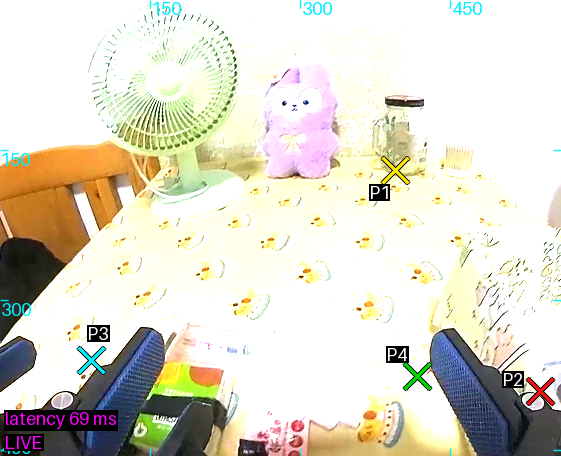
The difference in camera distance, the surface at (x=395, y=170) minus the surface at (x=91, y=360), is 12.0 inches.
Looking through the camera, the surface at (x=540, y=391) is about 3.4 inches away.
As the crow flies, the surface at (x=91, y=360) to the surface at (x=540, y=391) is 13.0 inches.
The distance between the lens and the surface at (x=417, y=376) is 8.2 inches.
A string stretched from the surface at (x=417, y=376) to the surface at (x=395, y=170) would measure 16.5 inches.
